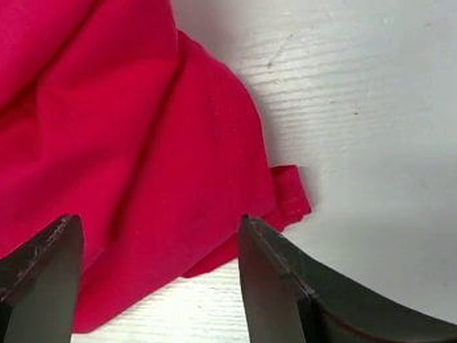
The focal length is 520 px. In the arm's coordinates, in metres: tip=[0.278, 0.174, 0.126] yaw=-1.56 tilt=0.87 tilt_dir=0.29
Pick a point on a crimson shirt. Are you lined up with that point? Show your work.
Crimson shirt: at (45, 93)
Spot straight below the gripper: (223, 194)
Gap right in the picture: about -0.069 m
Gap up in the picture: about 0.046 m
Picture right, in the arm's axes = (cos(yaw), sin(yaw)) = (cos(-1.56), sin(-1.56)) = (0.011, -1.000)
Picture up, in the arm's axes = (-sin(yaw), cos(yaw)) = (1.000, 0.011)
Move = gap right * picture right + gap up * picture up = -0.069 * (0.011, -1.000) + 0.046 * (1.000, 0.011) = (0.045, 0.070) m
Goal = tip + move = (0.278, 0.174) + (0.045, 0.070) = (0.323, 0.244) m
Distance to move = sqrt(0.045^2 + 0.070^2) = 0.083 m
Lined up (within 0.02 m)? 0.083 >= 0.02, so no
